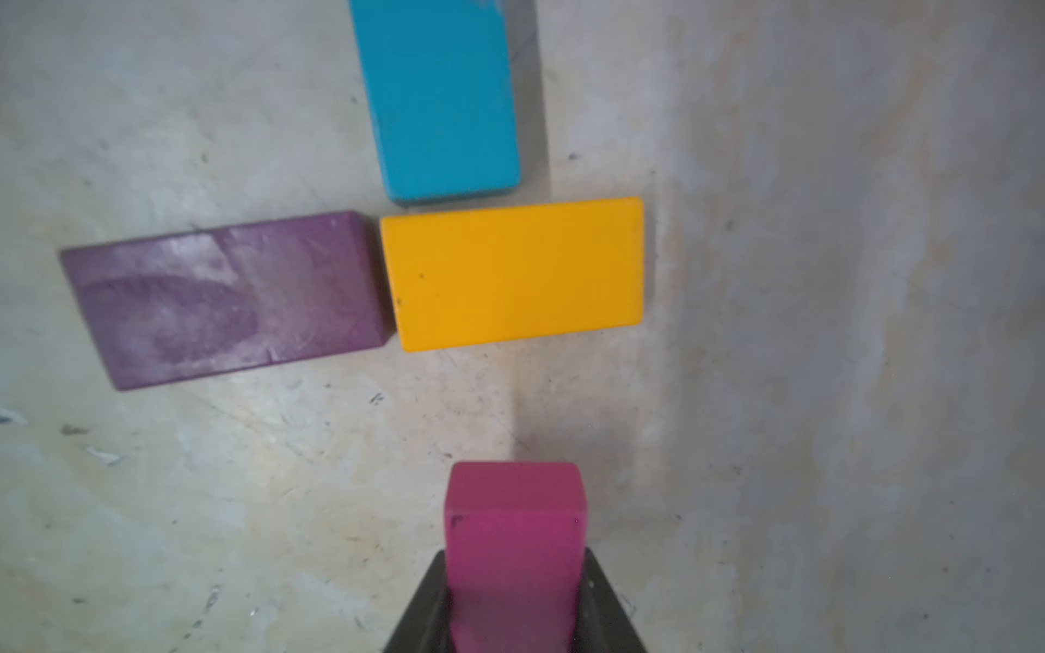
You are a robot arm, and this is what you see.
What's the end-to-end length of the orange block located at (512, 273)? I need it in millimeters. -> Maybe 62 mm.
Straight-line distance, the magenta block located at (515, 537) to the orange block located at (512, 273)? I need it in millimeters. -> It comes to 53 mm.
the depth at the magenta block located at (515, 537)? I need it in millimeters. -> 73 mm from the camera.
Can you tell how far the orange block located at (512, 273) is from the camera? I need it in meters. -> 0.087 m, roughly.
